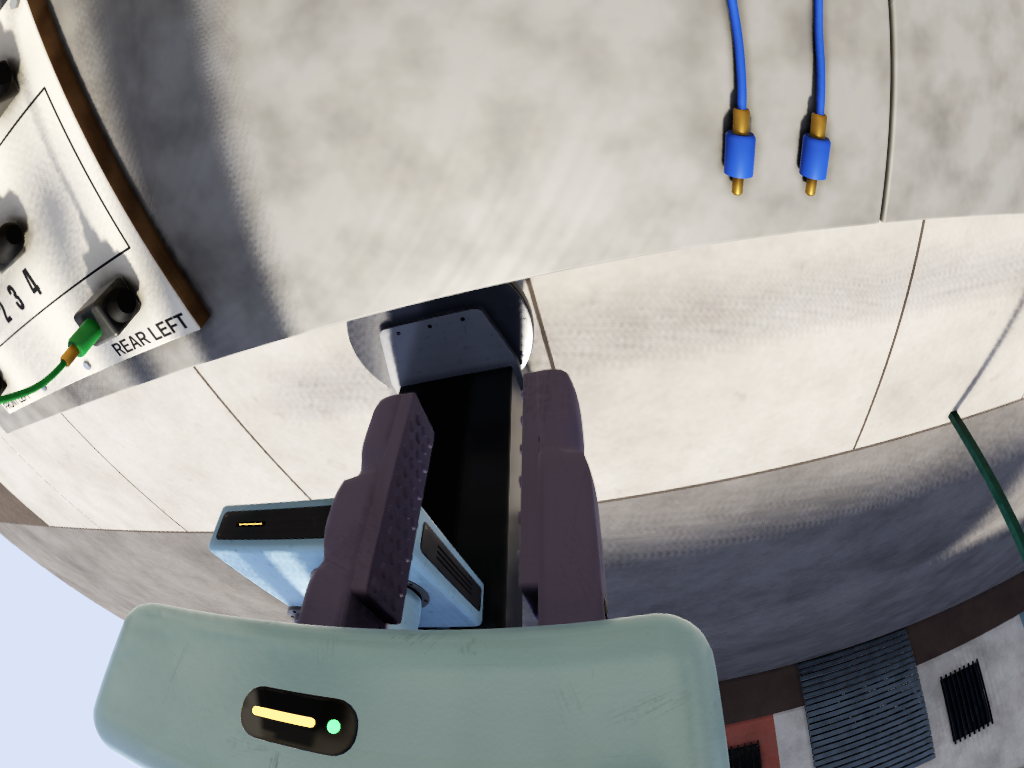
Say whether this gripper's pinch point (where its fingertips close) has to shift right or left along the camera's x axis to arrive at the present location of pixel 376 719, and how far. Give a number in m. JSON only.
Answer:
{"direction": "left", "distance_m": 0.020}

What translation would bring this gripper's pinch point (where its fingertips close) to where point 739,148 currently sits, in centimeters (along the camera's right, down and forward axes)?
(11.6, -12.7, 9.3)

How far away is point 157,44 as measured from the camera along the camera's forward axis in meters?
0.17

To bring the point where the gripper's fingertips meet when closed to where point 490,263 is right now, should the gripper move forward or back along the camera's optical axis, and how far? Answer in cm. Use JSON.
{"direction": "forward", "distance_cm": 16.7}

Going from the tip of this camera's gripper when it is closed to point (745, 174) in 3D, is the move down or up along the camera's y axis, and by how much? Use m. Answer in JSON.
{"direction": "up", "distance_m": 0.117}

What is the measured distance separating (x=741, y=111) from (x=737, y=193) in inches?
1.91

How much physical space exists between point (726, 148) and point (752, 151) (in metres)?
0.01

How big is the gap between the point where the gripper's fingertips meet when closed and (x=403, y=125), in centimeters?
18.7

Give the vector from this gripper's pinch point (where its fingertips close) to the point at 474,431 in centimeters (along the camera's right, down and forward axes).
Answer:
(-8.2, 9.6, 87.7)

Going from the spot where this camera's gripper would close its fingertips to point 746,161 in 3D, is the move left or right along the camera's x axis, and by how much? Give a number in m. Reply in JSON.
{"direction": "right", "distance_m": 0.121}

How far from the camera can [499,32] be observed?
191 millimetres

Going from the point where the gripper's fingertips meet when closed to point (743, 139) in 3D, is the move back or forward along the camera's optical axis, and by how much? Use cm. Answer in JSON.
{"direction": "forward", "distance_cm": 8.9}

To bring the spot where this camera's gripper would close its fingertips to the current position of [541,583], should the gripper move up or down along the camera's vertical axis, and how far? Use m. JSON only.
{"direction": "down", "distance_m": 0.028}

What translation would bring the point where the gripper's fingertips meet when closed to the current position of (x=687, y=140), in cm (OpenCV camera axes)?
(9.2, -13.6, 10.8)

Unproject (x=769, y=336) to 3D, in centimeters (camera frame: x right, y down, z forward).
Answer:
(81.2, -15.0, 135.9)

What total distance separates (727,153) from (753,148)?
15 mm

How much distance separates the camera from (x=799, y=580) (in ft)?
9.35

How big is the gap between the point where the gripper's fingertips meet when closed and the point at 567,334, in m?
1.28

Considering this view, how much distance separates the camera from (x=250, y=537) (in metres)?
0.55

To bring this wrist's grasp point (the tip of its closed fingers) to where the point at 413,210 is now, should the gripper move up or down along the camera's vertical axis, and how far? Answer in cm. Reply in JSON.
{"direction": "up", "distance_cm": 10.4}
